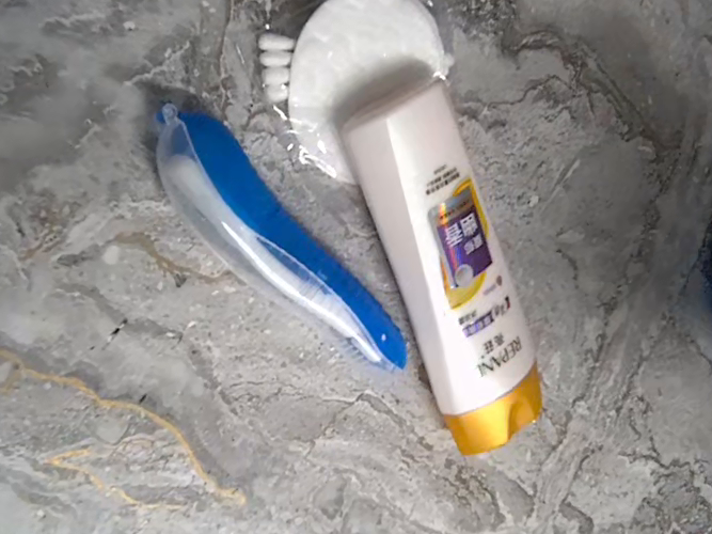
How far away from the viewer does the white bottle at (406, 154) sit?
22.2 cm
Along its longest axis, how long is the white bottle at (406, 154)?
11.8 cm
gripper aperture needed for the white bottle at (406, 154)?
3.7 cm
